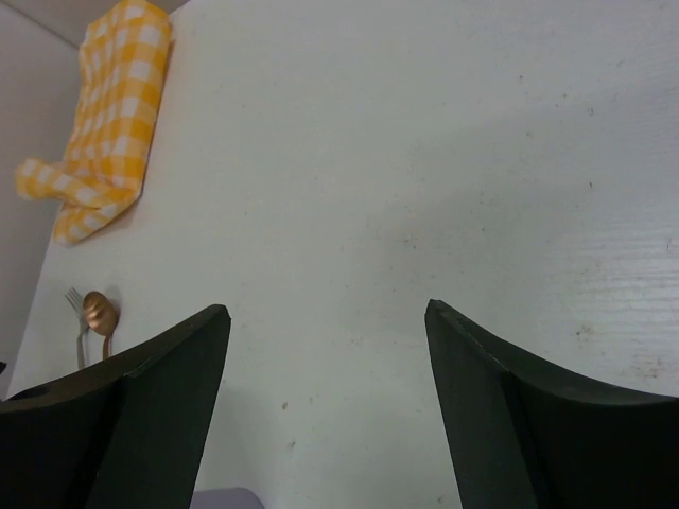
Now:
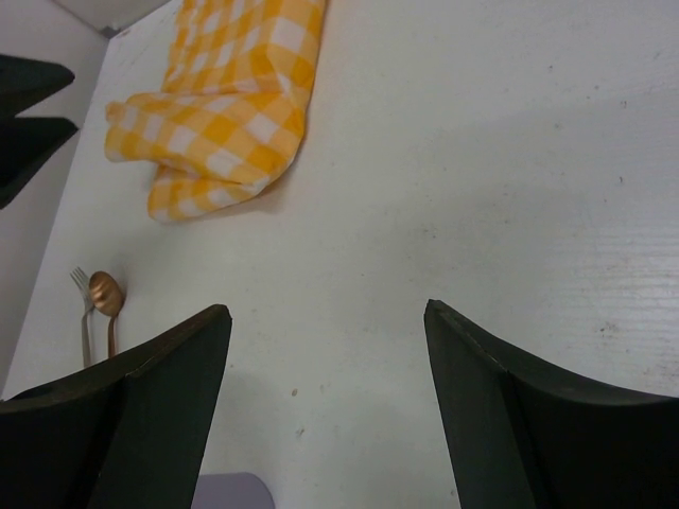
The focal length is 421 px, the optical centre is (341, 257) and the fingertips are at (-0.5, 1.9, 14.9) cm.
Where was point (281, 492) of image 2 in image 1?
[274, 505]
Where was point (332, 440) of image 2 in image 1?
[323, 452]
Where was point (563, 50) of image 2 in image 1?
[532, 60]
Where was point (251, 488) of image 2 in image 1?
[245, 501]
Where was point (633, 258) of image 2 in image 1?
[605, 262]
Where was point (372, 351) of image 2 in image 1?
[360, 361]
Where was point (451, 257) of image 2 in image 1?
[431, 266]
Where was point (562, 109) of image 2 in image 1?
[533, 118]
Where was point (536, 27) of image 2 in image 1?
[505, 38]
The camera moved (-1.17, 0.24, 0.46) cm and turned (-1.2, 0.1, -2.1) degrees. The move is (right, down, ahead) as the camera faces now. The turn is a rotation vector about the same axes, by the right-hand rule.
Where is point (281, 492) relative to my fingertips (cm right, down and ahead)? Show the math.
In image 1: (274, 505)
Lens distortion: small
With the camera's turn undone = (274, 505) rotated by (1.2, -0.1, 2.1) degrees = (265, 491)
Shift in x = 265 - 281 = -16 px
Pixels from centre = 265 - 341 = -76 px
Depth = (focal length * move right - pixels from centre * move ahead) / shift = (421 * (-1.17) - (-76) * 0.46) / (-16) = (-492.57 - (-34.96)) / (-16) = -457.61 / (-16) = 28.6 cm
Right of the camera: about -4.1 cm
Down from the camera: about 16.2 cm
Offset = (right, down, depth) - fingertips = (-4.1, 16.2, 28.6) - (-0.5, 1.9, 14.9) = (-3.6, 14.3, 13.7) cm
Between the fingers? no
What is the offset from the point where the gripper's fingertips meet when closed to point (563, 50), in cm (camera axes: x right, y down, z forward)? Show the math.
In image 1: (532, 60)
Lens distortion: small
With the camera's turn undone = (532, 60) rotated by (1.2, -0.1, 2.1) degrees = (540, 57)
Shift in x = 540 - 563 = -23 px
Pixels from centre = 540 - 341 = 199 px
Depth = (focal length * move right - pixels from centre * move ahead) / shift = (421 * (-1.17) - 199 * 0.46) / (-23) = (-492.57 - 91.54) / (-23) = -584.11 / (-23) = 25.4 cm
Right of the camera: about 13.6 cm
Down from the camera: about -12.7 cm
Offset = (right, down, depth) - fingertips = (13.6, -12.7, 25.4) - (-0.5, 1.9, 14.9) = (14.1, -14.6, 10.5) cm
Between the fingers? no
